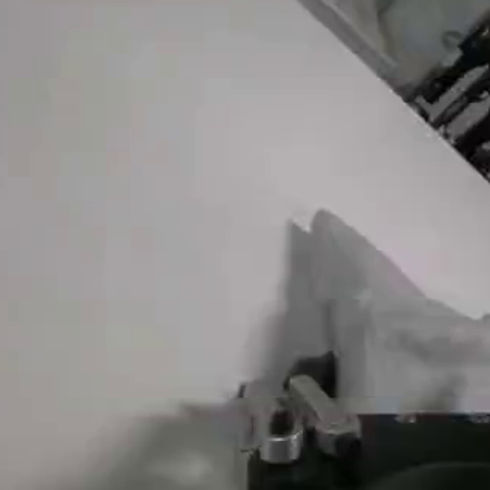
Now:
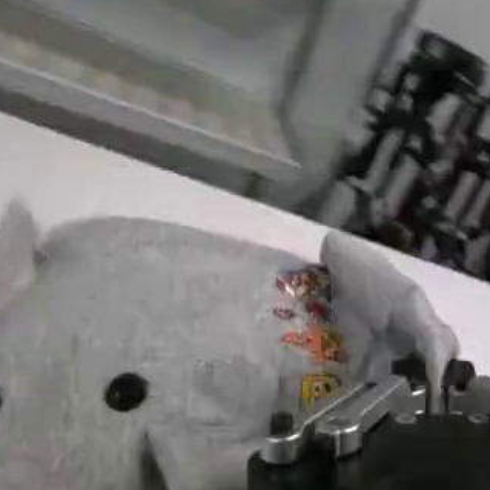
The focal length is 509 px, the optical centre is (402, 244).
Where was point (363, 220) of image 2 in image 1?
hidden
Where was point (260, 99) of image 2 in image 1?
out of view
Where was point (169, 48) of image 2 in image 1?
out of view
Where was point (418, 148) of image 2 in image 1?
out of view
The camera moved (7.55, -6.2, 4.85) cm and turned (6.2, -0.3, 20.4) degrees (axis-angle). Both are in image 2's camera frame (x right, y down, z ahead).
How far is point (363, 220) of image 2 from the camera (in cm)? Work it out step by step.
Same point in image 1: hidden, so can't triangulate
Estimated depth: about 114.7 cm
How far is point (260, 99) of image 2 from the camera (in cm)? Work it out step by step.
Same point in image 1: out of view, so can't triangulate
Estimated depth: about 120.1 cm
